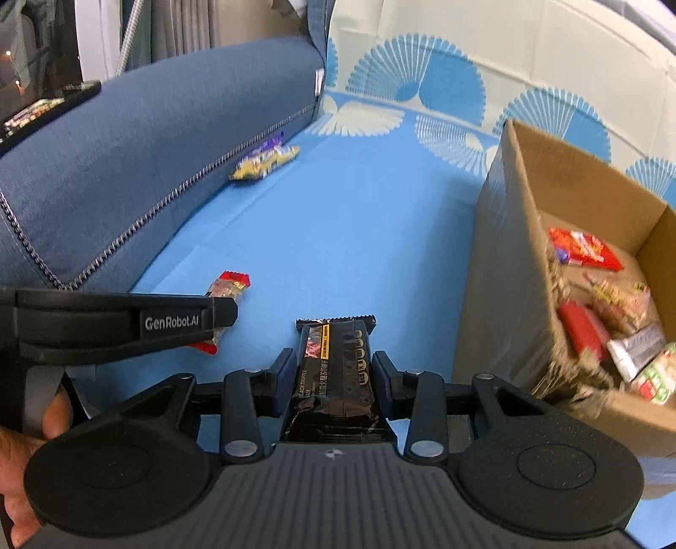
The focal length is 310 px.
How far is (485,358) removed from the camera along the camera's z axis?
0.15m

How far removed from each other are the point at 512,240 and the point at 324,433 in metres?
0.15

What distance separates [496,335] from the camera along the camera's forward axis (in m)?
0.15

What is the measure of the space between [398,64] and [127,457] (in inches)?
26.20

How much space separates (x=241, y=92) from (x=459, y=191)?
325 millimetres

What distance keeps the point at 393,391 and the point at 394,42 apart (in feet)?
2.09

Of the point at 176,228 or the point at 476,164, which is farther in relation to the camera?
the point at 476,164

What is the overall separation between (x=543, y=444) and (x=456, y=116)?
0.62 metres

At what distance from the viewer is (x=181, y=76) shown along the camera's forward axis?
26.7 centimetres

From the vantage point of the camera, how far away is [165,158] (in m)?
0.27

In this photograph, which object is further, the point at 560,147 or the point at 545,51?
the point at 545,51

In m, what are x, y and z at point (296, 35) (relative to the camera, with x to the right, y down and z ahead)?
(-0.085, -0.551, 0.538)

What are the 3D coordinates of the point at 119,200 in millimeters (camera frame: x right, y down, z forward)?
(-198, -76, 234)

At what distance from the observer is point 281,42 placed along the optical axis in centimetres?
46.6

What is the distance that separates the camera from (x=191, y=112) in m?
0.28

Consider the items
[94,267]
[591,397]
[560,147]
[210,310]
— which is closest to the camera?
[591,397]

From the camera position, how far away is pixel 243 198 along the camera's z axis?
36.7cm

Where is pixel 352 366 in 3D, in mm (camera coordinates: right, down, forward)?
(7, 34, 126)

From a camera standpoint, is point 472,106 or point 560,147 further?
point 472,106

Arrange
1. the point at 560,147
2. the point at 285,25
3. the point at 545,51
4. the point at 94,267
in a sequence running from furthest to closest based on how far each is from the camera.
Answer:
the point at 285,25, the point at 545,51, the point at 560,147, the point at 94,267

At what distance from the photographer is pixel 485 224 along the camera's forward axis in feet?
0.89

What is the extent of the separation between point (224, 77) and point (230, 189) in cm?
15.2

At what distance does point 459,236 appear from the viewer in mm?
333
